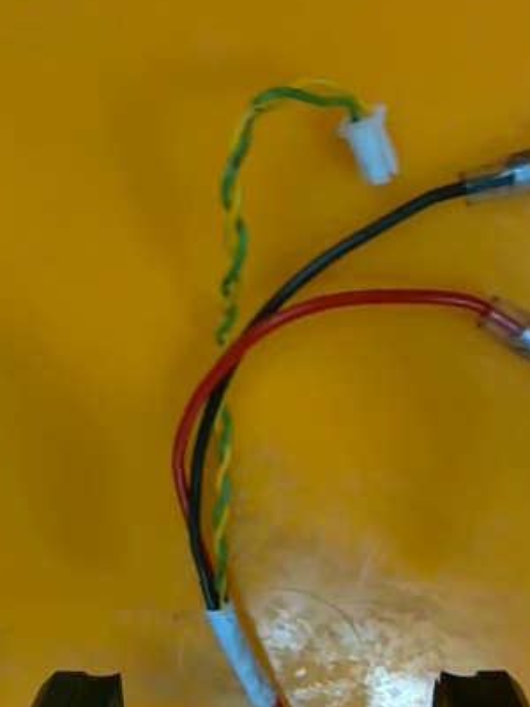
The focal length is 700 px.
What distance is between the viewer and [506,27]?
0.09 metres

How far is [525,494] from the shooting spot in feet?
0.36

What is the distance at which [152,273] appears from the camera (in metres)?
0.10

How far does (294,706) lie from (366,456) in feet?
0.17

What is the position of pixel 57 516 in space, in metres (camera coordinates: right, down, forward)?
(-0.033, 0.026, 0.111)

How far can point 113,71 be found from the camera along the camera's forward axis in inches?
3.44

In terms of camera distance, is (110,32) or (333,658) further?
(333,658)

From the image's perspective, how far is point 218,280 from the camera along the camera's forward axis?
0.318ft

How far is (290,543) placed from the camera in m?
0.11

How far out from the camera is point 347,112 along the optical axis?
89 mm

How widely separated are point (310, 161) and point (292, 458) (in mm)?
44

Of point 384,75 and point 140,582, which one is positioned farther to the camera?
point 140,582

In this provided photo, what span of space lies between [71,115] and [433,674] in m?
0.11

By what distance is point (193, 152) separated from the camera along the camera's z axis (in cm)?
9.1

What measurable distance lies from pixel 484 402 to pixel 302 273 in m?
0.03

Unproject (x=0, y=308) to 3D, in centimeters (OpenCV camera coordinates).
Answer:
(-3.7, -0.6, 9.9)

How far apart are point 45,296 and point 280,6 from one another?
4.9 centimetres

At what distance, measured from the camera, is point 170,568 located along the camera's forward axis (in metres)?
0.12

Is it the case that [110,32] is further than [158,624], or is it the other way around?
[158,624]

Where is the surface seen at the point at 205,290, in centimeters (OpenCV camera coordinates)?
(-0.8, -0.9, 9.8)

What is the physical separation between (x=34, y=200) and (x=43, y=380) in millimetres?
26
